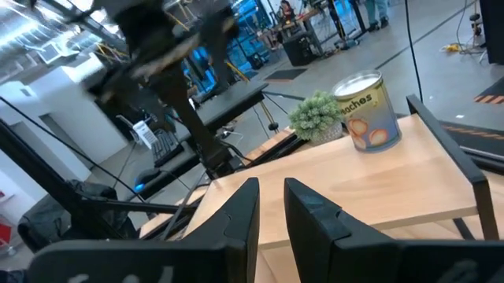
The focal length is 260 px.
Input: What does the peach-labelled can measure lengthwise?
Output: 4.5 in
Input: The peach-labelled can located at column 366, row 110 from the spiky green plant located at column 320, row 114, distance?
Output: 13.0 in
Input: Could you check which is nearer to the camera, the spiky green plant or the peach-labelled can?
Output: the peach-labelled can
